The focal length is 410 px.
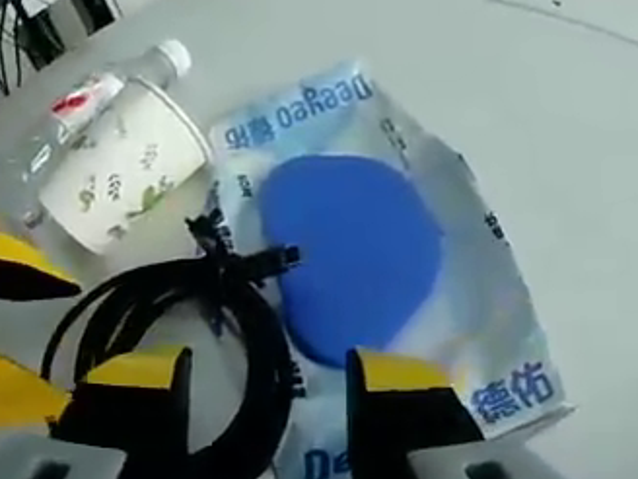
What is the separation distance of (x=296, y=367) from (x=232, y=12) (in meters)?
0.38

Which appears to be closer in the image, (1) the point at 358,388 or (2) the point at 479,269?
(1) the point at 358,388

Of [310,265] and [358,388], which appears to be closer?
[358,388]

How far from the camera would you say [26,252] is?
15.7 centimetres

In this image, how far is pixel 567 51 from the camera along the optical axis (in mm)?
247

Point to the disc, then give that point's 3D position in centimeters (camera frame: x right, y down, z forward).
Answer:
(351, 250), at (1.4, 0.5, 17.3)

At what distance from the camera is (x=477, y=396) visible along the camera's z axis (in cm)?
12.8

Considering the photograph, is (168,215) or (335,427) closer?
(335,427)

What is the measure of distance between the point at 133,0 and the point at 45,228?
1.79m

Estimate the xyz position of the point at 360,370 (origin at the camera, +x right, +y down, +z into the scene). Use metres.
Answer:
(0.011, 0.034, 0.102)

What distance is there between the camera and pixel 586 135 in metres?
0.20

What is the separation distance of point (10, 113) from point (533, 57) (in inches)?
20.79

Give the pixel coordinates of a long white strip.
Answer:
(623, 32)

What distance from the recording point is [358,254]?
0.17 meters

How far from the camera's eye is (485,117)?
22.2 cm

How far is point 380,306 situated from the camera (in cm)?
15.6

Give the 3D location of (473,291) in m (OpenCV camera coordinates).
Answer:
(0.061, 0.022, 0.154)

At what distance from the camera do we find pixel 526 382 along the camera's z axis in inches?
4.92

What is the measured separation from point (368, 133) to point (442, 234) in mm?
74

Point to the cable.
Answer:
(279, 372)

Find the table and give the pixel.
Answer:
(633, 184)
